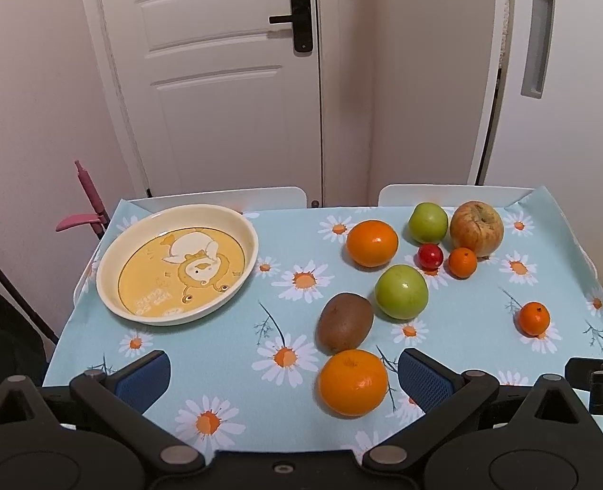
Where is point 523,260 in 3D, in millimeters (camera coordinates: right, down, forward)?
(307, 15, 420)

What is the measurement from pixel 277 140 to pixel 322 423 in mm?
1219

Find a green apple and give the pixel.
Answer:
(400, 291)

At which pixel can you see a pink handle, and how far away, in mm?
(91, 190), 568 mm

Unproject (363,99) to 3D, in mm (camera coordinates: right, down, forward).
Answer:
(237, -548, 1242)

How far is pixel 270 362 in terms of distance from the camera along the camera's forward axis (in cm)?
32.4

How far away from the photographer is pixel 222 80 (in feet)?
3.859

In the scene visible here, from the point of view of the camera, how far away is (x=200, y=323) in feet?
1.188

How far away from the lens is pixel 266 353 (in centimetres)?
33.3

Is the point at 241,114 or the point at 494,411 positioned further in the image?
the point at 241,114

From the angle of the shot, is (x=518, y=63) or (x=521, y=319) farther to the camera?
(x=518, y=63)

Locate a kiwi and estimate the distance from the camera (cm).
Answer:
(344,322), 31.9 cm

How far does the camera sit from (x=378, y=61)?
1075 millimetres

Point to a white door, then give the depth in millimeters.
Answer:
[213,67], 1141 millimeters

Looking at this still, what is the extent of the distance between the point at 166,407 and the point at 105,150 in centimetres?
121.7

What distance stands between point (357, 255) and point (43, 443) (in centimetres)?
37.0

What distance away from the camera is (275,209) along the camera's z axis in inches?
19.84

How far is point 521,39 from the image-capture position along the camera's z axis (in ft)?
1.291

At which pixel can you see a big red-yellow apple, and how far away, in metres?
(476,229), 0.388 metres

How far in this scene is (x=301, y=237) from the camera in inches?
18.18

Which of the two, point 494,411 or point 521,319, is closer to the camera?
point 494,411

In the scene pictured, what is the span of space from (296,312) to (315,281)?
0.161ft

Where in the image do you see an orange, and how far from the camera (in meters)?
(353, 383), 0.262 meters
